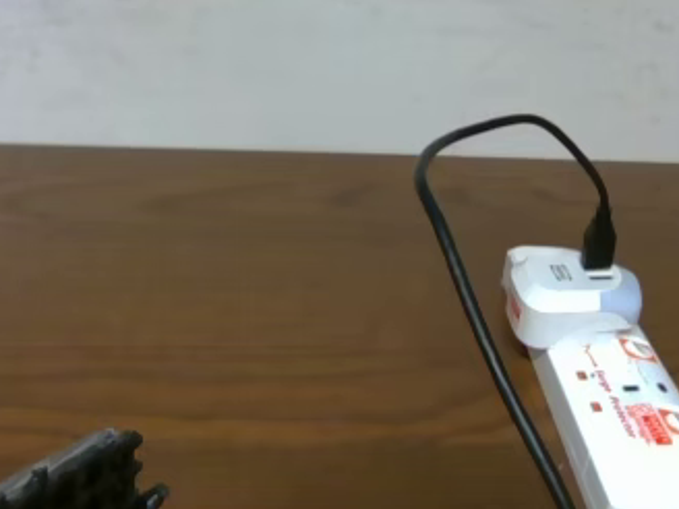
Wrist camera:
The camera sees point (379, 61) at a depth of 23.1 in.
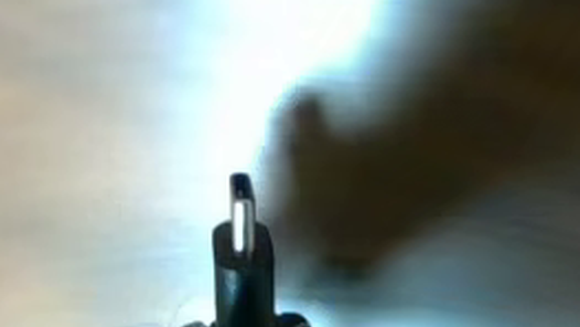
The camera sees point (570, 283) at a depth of 3.3 in.
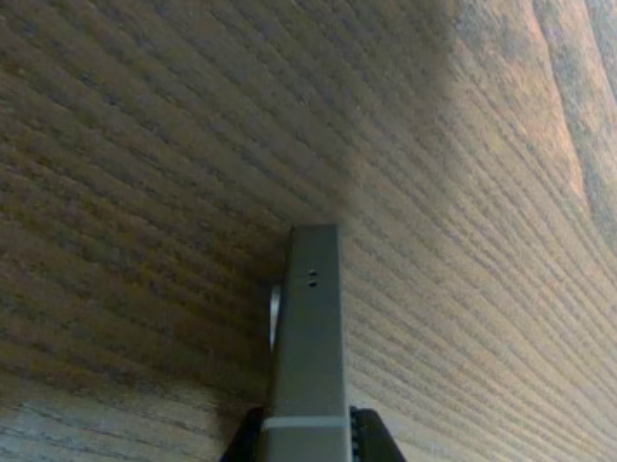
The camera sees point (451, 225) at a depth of 4.8 in.
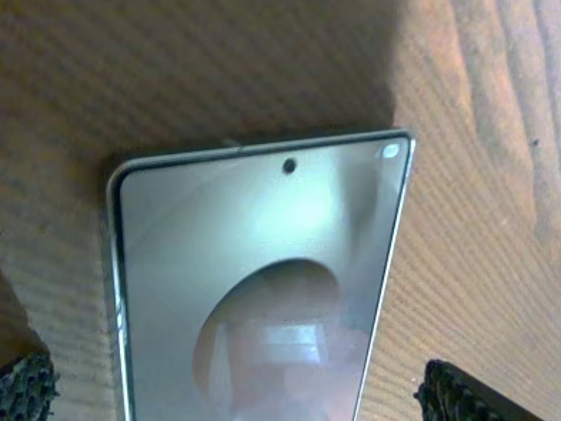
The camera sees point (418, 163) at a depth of 5.7 in.
